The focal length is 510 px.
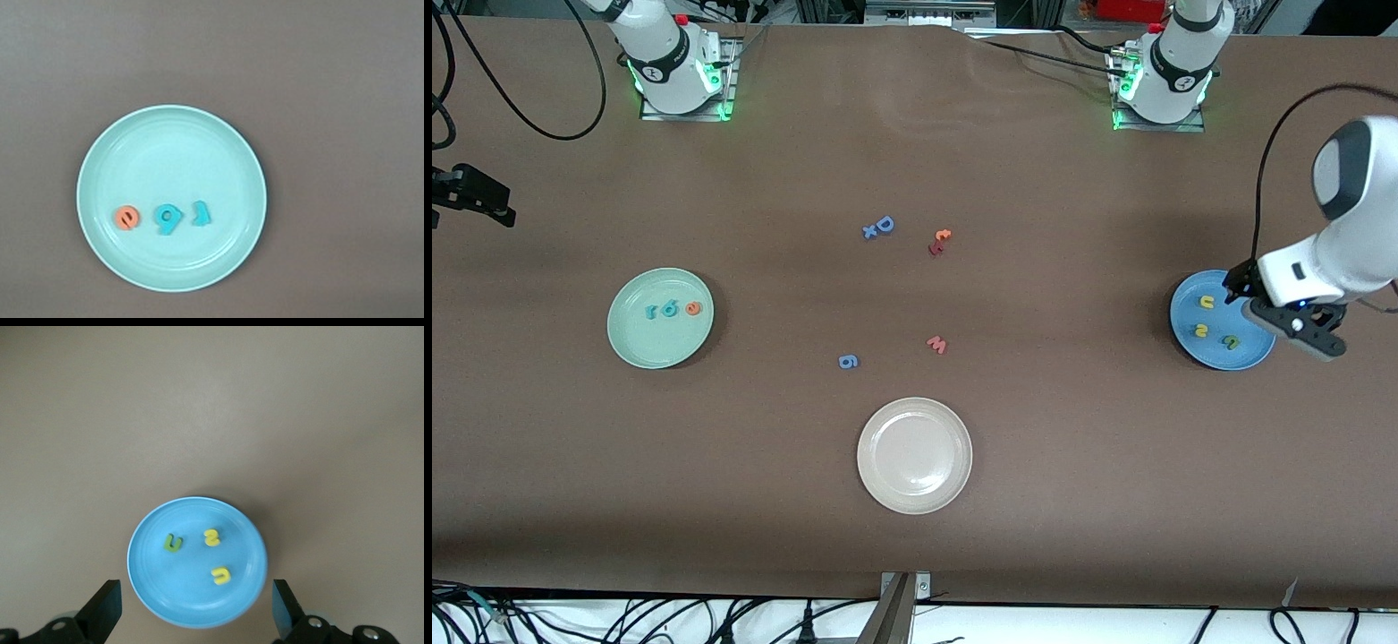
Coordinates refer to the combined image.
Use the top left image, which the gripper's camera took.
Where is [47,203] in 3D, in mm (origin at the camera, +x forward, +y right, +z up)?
(569, -182, -50)

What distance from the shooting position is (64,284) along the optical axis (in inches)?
22.71

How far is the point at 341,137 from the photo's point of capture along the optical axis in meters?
0.547

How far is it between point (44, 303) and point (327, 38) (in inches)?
16.86

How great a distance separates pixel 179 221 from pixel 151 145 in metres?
0.088

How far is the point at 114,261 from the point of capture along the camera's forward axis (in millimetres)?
552

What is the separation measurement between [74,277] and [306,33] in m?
0.367

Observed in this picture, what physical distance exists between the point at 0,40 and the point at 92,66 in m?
0.100

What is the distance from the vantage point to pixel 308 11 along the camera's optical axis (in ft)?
1.763

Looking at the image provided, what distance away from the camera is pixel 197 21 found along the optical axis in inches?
21.40

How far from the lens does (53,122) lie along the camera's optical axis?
1.838ft

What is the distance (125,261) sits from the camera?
1.827 feet

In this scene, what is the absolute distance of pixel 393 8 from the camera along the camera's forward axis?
0.533 meters

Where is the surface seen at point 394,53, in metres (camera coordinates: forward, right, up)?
(0.537, 0.190, 0.109)

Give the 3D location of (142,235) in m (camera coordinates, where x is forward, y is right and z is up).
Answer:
(0.562, -0.076, -0.084)

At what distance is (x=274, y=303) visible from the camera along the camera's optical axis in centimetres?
56.6

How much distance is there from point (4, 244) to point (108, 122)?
18.3 cm

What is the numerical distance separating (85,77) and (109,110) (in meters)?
0.042
